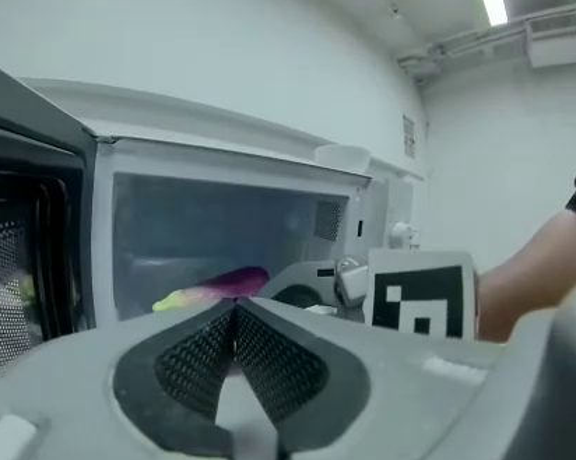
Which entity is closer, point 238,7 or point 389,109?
point 238,7

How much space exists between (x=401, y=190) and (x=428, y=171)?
3643 millimetres

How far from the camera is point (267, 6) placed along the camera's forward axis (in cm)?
111.3

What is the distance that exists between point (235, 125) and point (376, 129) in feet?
5.283

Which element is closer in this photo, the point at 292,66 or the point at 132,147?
the point at 132,147

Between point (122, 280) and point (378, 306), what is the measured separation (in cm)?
36.1

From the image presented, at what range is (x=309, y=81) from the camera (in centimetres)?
146.3

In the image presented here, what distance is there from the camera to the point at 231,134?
127.4cm

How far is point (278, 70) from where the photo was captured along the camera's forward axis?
1275mm

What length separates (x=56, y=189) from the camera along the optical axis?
7.5 cm

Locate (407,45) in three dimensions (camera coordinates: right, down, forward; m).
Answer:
(1.759, -2.327, 2.106)

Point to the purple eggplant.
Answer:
(221,285)

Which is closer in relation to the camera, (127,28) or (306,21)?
(127,28)

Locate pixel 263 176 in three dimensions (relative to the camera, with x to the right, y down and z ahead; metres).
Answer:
(-0.025, -0.055, 0.215)

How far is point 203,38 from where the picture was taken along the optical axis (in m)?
0.904

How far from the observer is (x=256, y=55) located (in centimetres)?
114.5

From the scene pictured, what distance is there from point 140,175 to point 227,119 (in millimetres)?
1290

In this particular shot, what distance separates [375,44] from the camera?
204.3cm
